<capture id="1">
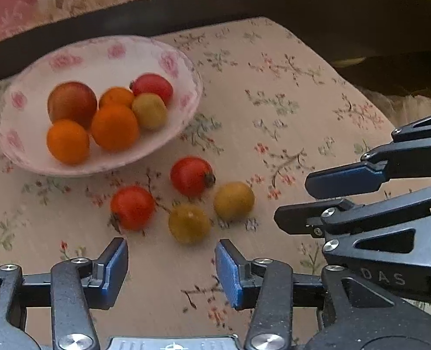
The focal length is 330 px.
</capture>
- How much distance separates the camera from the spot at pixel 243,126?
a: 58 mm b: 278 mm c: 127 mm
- b
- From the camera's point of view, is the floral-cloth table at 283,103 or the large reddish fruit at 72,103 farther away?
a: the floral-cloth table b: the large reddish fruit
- a
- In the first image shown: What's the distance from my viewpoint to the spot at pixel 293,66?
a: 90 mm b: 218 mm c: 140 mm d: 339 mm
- d
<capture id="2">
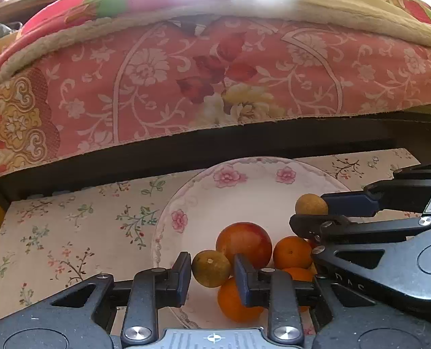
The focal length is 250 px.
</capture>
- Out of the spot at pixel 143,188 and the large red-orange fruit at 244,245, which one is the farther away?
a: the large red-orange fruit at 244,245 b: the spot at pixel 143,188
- b
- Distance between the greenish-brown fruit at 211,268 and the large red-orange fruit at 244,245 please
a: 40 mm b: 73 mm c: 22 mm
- a
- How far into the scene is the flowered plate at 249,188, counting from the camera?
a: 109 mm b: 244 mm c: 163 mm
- b
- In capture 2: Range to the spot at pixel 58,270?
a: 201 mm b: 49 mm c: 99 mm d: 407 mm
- a
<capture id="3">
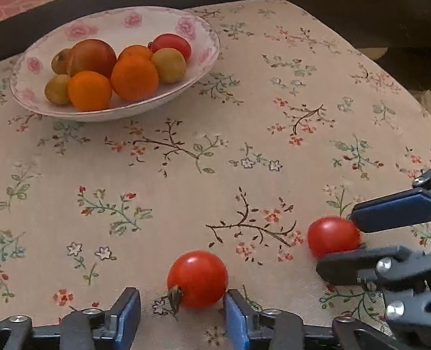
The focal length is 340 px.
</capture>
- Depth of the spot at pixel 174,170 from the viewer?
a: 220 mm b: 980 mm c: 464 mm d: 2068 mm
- a
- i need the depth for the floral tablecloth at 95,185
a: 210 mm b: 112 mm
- a
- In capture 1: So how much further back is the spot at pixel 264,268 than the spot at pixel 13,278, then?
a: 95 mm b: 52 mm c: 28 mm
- c
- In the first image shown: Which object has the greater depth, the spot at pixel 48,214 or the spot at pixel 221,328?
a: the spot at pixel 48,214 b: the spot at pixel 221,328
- a
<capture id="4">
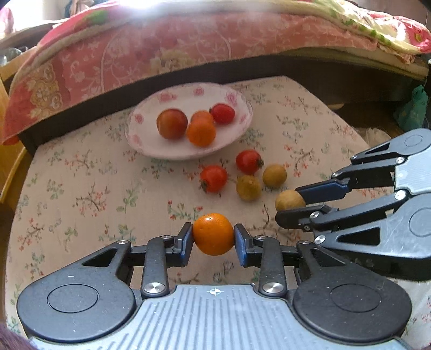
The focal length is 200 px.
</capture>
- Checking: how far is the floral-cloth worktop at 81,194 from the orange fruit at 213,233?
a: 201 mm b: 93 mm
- a
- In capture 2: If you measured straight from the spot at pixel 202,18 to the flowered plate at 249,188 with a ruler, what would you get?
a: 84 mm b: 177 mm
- b
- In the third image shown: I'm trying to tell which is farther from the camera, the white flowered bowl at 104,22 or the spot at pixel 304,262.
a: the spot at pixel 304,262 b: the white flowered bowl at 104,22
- b
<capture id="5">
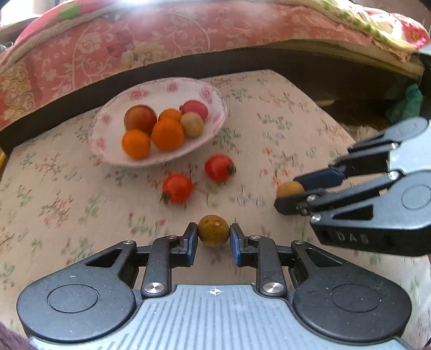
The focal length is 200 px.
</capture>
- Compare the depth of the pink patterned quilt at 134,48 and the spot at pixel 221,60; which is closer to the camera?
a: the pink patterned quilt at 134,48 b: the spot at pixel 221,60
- a
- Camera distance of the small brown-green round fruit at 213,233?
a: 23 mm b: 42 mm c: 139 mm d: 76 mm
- c
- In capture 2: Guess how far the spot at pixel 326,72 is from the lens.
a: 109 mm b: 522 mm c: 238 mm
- c
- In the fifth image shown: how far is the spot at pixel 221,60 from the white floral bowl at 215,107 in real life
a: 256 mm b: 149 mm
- b
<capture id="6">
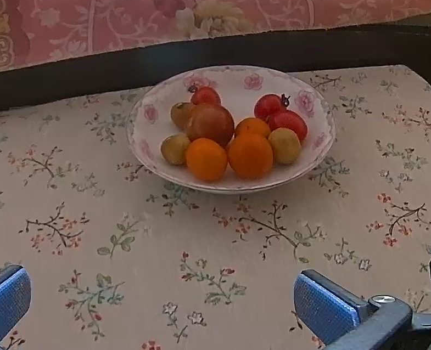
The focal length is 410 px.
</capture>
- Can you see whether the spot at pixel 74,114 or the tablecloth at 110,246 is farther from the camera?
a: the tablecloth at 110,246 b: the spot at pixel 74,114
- b
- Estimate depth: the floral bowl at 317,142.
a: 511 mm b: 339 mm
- b
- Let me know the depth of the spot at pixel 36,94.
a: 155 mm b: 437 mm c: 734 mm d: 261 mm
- b
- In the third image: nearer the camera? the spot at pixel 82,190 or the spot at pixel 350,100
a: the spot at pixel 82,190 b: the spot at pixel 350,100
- a
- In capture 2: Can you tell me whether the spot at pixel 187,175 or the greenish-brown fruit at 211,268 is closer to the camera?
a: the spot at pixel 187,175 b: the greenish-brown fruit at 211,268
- b
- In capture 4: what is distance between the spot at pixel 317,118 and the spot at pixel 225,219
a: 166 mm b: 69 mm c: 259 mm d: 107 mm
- c
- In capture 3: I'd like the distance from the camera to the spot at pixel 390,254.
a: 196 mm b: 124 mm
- b
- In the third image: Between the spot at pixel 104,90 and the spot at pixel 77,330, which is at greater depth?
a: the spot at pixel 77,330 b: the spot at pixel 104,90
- b
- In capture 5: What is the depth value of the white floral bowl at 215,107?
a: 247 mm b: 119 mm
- a
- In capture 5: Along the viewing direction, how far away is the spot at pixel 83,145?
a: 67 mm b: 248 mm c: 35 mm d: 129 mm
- b
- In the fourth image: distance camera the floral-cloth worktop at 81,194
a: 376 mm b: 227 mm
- b
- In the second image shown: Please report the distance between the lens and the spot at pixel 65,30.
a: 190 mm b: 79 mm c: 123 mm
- a
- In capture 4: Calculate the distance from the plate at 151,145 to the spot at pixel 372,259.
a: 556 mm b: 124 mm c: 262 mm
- c
